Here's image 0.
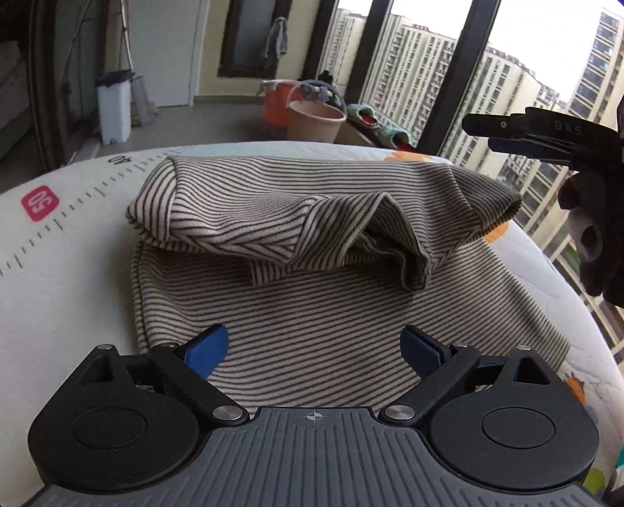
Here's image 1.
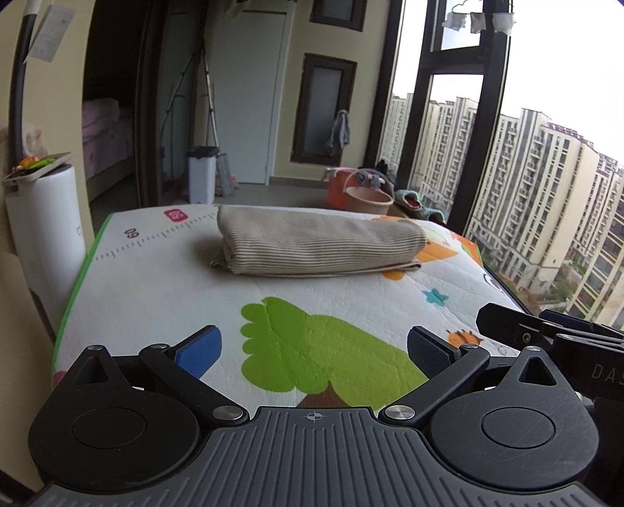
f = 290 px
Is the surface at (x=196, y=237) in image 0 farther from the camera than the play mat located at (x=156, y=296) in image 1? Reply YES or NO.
NO.
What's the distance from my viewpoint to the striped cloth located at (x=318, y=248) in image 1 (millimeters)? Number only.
395
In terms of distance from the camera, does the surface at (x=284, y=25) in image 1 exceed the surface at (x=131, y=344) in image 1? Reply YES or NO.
YES.
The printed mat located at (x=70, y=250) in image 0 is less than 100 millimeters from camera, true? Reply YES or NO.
NO.
